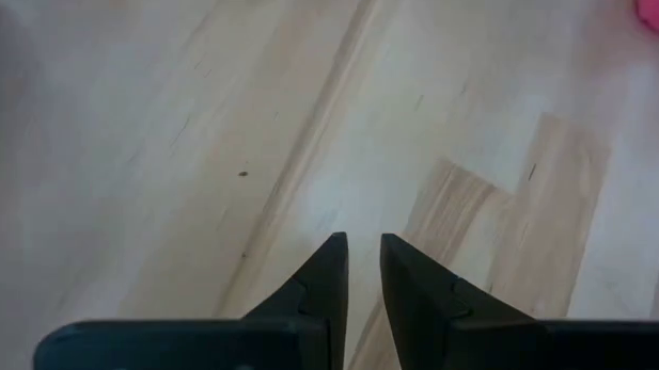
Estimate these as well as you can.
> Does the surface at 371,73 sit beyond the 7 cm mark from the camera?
yes
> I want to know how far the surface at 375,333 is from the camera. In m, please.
roughly 0.141 m
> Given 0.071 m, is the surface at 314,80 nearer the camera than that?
no
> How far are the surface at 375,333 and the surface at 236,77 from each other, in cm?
roughly 12.1 cm
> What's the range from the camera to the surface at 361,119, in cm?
roughly 15.3 cm
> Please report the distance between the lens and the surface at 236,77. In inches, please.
roughly 5.7 in
